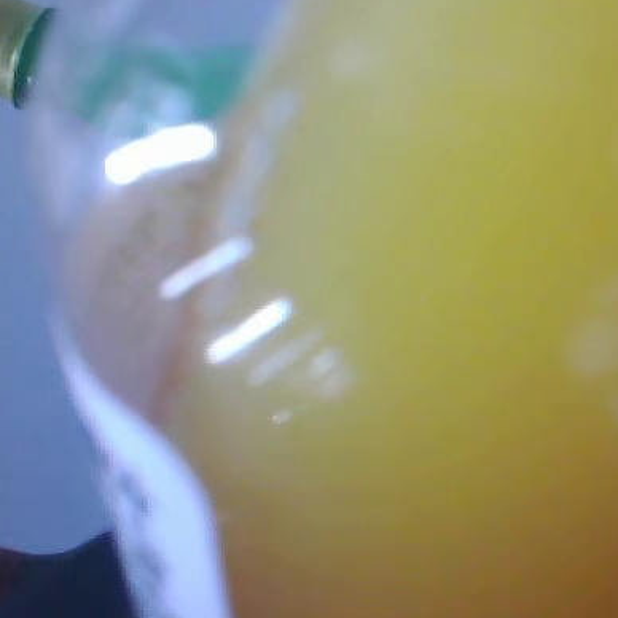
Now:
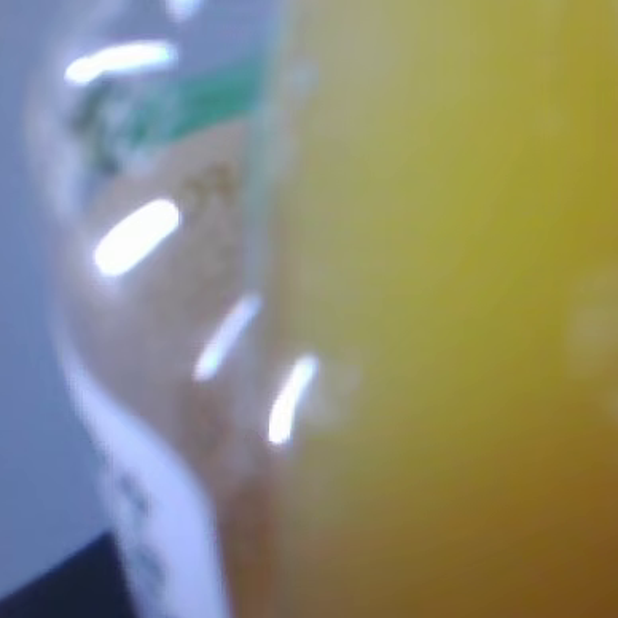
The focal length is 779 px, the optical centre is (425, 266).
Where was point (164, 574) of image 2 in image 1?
on the gripper
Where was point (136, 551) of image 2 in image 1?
on the gripper
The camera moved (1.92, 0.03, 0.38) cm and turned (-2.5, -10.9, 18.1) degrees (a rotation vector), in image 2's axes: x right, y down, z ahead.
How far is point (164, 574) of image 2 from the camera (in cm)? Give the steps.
Same point in image 1: it moves with the camera, so can't triangulate
Depth ≈ 7.7 cm
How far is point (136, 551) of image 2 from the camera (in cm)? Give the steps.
Same point in image 1: it moves with the camera, so can't triangulate
Depth ≈ 8.0 cm
